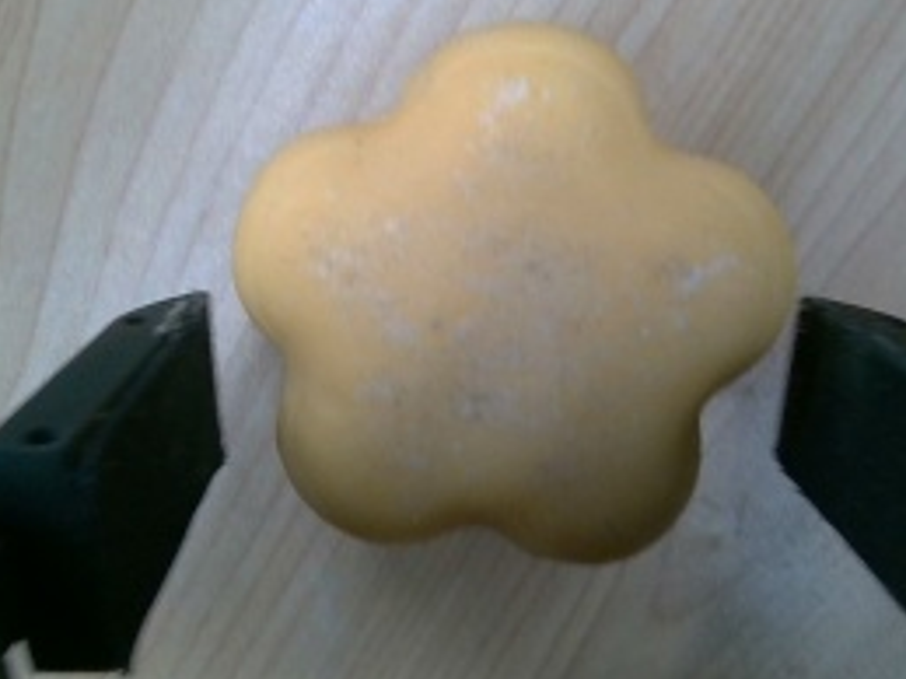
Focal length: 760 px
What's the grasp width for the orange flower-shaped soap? 5.6 centimeters.
